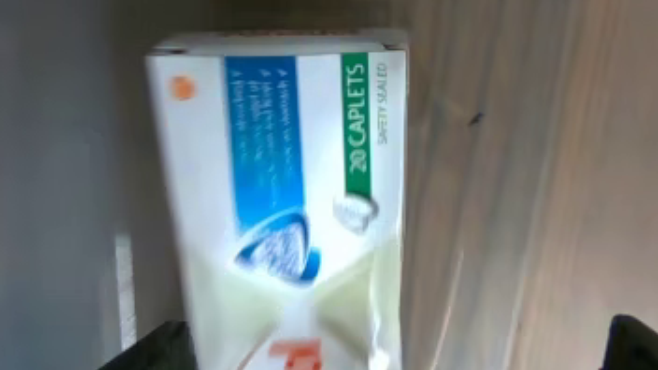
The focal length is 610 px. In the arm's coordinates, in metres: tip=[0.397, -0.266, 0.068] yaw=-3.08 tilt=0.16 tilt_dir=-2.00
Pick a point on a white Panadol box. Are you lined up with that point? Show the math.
White Panadol box: at (281, 107)
Spot straight below the gripper: (388, 235)
Gap right in the picture ≈ -0.021 m
Gap up in the picture ≈ 0.029 m
Picture right, in the arm's axes = (cos(yaw), sin(yaw)) = (cos(-3.08), sin(-3.08)) = (-0.998, -0.062)
Picture up, in the arm's axes = (-sin(yaw), cos(yaw)) = (0.062, -0.998)
Move = gap right × picture right + gap up × picture up = -0.021 × (-0.998, -0.062) + 0.029 × (0.062, -0.998) = (0.023, -0.028) m
New position = tip + move = (0.397, -0.266) + (0.023, -0.028) = (0.420, -0.294) m
Length of the move = √(0.023² + (-0.028)²) = 0.036 m
Lined up (within 0.02 m)? 0.036 ≥ 0.02, so no
